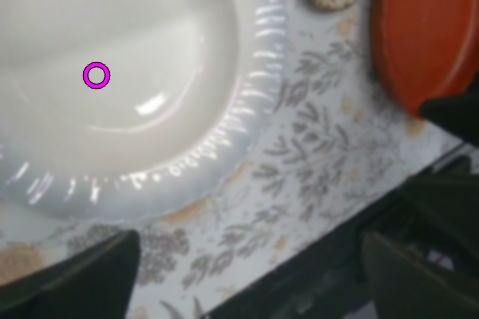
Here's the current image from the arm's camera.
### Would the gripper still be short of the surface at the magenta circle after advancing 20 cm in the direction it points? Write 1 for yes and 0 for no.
0

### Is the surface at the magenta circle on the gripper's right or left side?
left

